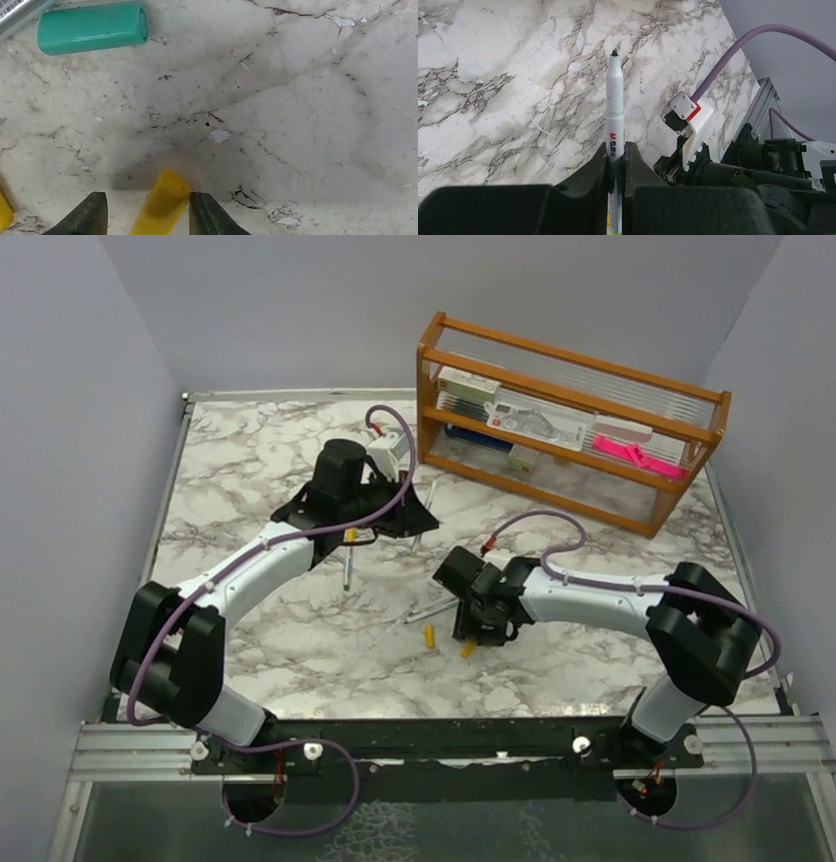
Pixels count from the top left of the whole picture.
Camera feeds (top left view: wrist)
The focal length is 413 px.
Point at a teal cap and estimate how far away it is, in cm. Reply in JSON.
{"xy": [92, 27], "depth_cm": 11.6}
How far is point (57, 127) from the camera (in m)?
0.147
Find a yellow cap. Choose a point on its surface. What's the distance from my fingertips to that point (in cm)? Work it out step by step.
Where the fingertips would meet: pixel (149, 201), depth ≈ 14.9 cm
Yellow cap: pixel (159, 212), depth ≈ 15.3 cm
Forward = object depth - fingertip depth = 15.3 - 14.9 = 0.4 cm
Right of the fingertips ≈ 0.3 cm
Down from the fingertips ≈ 0.5 cm
Distance = sqrt(forward^2 + right^2 + down^2) = sqrt(0.4^2 + 0.3^2 + 0.5^2) = 0.7 cm
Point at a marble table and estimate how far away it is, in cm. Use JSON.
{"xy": [380, 62], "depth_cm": 11.8}
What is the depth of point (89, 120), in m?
0.143
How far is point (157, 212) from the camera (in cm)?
15.3
